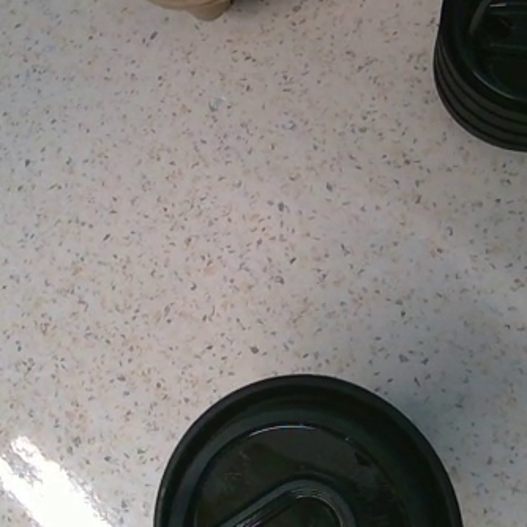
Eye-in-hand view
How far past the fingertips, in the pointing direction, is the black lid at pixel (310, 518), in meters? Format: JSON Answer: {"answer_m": 0.051}
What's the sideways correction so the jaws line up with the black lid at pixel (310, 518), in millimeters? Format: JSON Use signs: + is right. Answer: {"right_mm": 11}
